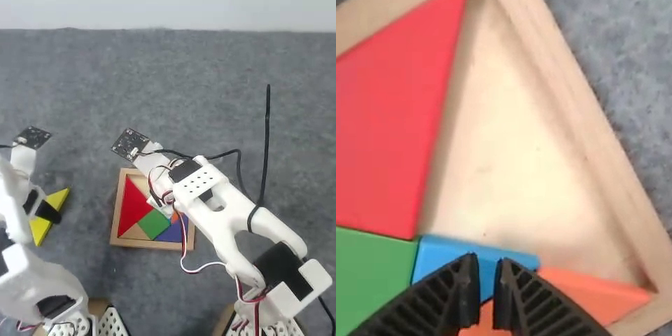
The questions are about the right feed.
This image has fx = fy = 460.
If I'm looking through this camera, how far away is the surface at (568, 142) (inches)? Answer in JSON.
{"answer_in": 5.2}
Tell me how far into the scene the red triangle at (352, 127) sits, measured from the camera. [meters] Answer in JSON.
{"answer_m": 0.121}
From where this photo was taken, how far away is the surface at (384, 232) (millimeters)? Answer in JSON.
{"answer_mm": 125}
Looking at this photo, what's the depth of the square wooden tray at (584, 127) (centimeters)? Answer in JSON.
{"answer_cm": 12.7}
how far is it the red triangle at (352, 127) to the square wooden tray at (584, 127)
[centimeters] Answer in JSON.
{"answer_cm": 6.2}
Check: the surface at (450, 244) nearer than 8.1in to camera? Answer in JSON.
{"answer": true}
